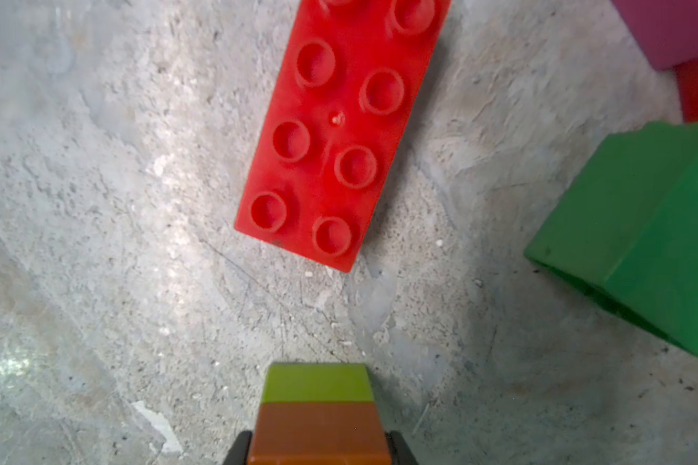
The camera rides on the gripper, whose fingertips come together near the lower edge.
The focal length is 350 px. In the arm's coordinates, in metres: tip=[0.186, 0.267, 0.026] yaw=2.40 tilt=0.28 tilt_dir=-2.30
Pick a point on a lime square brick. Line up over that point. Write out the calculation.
Lime square brick: pixel (297, 381)
Where the gripper would land: (314, 451)
Offset right in the image ~ -0.005 m
Offset up in the image ~ 0.013 m
Image right, in the arm's axes = (cos(yaw), sin(yaw)) = (cos(2.40), sin(2.40)) = (-0.737, 0.675)
Image up, in the arm's axes = (-sin(yaw), cos(yaw)) = (-0.675, -0.737)
Move = offset right * image right + offset up * image up = -0.005 * (-0.737, 0.675) + 0.013 * (-0.675, -0.737) = (-0.005, -0.013) m
Goal = tip + move = (0.186, 0.267) + (-0.005, -0.013) = (0.181, 0.254) m
Distance to move = sqrt((-0.005)**2 + (-0.013)**2) = 0.014 m
Already lined up (within 0.02 m)? 0.014 < 0.02, so yes
